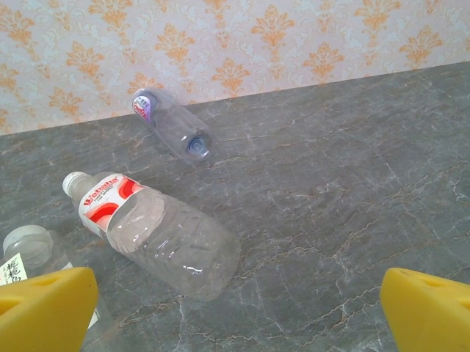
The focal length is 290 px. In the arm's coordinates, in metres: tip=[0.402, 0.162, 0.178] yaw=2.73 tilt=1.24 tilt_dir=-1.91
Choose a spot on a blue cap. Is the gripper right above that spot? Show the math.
Blue cap: at (197, 146)
Where the gripper would land: below the image
Offset right in the image ≈ -0.076 m
Offset up in the image ≈ 0.235 m
Image right, in the arm's axes = (cos(yaw), sin(yaw)) = (cos(2.73), sin(2.73)) = (-0.916, 0.400)
Image up, in the arm's axes = (-sin(yaw), cos(yaw)) = (-0.400, -0.916)
Move = offset right · image right + offset up · image up = -0.076 · (-0.916, 0.400) + 0.235 · (-0.400, -0.916) = (-0.024, -0.246) m
Goal = tip + move = (0.402, 0.162) + (-0.024, -0.246) = (0.378, -0.084) m
Length of the move = √((-0.024)² + (-0.246)²) = 0.247 m
Lined up (within 0.02 m)? 0.247 ≥ 0.02, so no
